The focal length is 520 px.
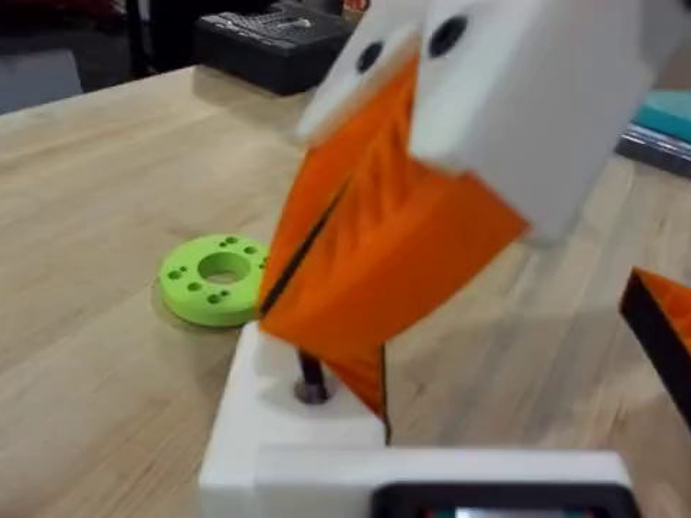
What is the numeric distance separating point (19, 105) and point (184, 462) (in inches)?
57.28

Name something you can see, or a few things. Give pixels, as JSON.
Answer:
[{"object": "white holder", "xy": [287, 433]}]

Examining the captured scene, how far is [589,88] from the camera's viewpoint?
0.347ft

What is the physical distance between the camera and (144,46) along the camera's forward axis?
279.6cm

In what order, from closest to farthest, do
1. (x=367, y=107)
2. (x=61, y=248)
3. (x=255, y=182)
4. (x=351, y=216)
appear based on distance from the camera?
(x=351, y=216)
(x=367, y=107)
(x=61, y=248)
(x=255, y=182)

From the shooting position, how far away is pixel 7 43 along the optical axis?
144.0 centimetres

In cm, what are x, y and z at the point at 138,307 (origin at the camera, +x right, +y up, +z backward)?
(-14.7, -3.5, -38.7)

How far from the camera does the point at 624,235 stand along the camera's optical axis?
0.55 metres

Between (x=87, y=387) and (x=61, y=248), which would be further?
(x=61, y=248)

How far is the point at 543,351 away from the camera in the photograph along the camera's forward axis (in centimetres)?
39.8

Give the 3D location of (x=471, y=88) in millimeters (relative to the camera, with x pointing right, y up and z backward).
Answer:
(25, 33, -101)

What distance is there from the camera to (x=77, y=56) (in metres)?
2.97

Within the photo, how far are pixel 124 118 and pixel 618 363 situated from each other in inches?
22.20

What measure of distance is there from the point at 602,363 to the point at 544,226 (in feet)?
1.11

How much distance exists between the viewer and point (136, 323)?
1.227 feet

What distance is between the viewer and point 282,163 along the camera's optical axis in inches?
22.82

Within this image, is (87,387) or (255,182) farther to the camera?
(255,182)

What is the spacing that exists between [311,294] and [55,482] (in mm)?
235
